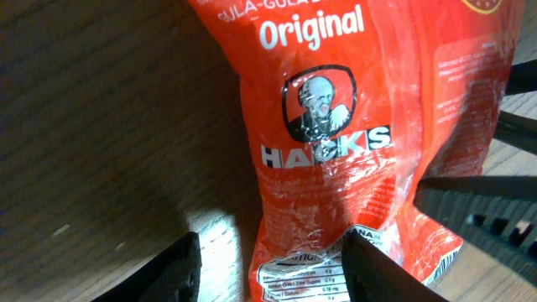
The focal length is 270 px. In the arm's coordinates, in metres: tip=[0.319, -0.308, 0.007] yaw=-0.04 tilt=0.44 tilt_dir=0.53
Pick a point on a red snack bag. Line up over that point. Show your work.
Red snack bag: pixel (373, 75)
Where the gripper would land: (267, 247)
Error right in the image ≈ 0.020 m
Error up in the image ≈ 0.058 m
Image right, in the arm's axes = (cos(yaw), sin(yaw)) = (cos(-0.04), sin(-0.04)) = (0.999, -0.040)
Image up, in the arm's axes = (-sin(yaw), cos(yaw)) = (0.040, 0.999)
Move = error right * image right + error up * image up = 0.020 * (0.999, -0.040) + 0.058 * (0.040, 0.999) = (0.022, 0.057) m
New position = tip + move = (0.319, -0.308) + (0.022, 0.057) = (0.341, -0.251) m
Length of the move = sqrt(0.022^2 + 0.057^2) = 0.061 m
Lined up to begin with (within 0.02 m)? 0.061 >= 0.02, so no
